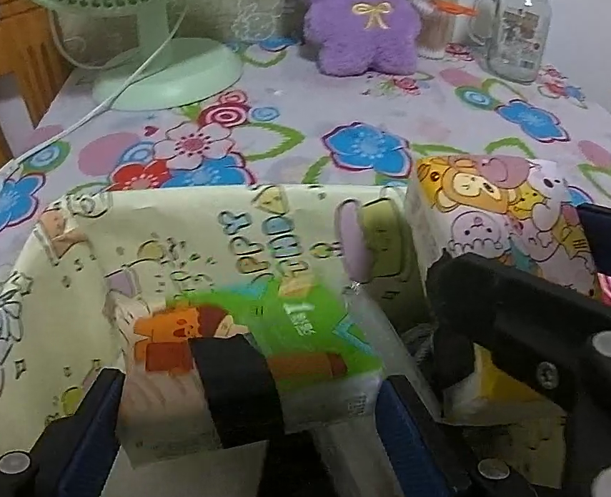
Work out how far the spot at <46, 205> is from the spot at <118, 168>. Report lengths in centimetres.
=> Around 6.9cm, point to point.
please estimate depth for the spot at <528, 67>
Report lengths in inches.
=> I'd estimate 19.0in.
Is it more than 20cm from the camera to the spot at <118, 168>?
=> Yes
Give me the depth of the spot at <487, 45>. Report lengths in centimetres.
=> Looks like 50.0cm.
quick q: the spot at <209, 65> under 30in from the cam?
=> Yes
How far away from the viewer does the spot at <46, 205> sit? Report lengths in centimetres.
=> Approximately 30.5cm.
